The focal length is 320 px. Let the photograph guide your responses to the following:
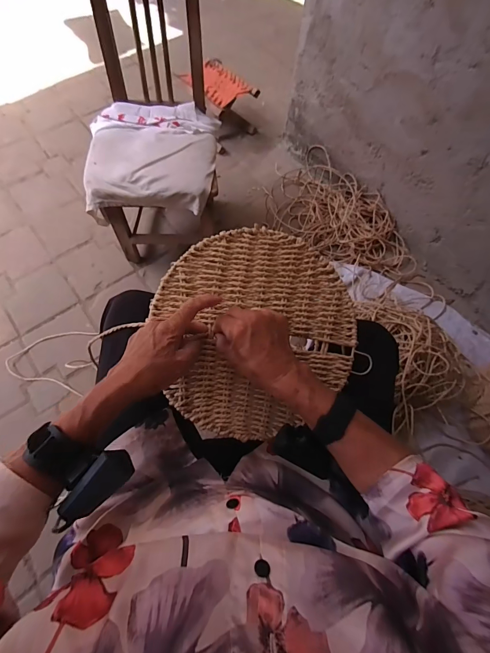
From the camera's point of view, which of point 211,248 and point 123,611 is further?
point 211,248

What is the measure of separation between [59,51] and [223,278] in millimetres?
2348

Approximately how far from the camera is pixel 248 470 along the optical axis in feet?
1.342

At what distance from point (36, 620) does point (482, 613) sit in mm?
301

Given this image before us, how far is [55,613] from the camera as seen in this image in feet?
0.691

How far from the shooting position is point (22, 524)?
0.913 feet

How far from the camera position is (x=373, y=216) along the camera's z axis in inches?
47.90

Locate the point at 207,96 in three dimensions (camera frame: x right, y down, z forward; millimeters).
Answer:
(-147, -908, 1262)

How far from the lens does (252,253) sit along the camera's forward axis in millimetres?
443

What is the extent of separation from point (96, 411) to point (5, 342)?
0.901 m

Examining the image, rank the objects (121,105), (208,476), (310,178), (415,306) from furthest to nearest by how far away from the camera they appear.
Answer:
(310,178) > (415,306) > (121,105) > (208,476)

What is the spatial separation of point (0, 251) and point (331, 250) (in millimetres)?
1194

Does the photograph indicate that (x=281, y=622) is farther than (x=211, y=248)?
No

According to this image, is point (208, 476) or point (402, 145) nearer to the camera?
point (208, 476)

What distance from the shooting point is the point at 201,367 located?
16.98 inches

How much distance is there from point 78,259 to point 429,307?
126.2 centimetres

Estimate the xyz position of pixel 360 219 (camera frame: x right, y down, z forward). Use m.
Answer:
(0.446, -0.410, 1.227)

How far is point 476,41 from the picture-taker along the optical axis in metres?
0.742

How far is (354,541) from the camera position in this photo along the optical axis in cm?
38.4

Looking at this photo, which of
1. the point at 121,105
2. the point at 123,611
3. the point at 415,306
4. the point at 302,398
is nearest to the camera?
the point at 123,611

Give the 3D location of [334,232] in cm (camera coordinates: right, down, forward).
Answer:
(34.6, -36.3, 122.8)

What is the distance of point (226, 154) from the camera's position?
141.2cm

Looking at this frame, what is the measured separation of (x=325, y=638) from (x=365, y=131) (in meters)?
1.284
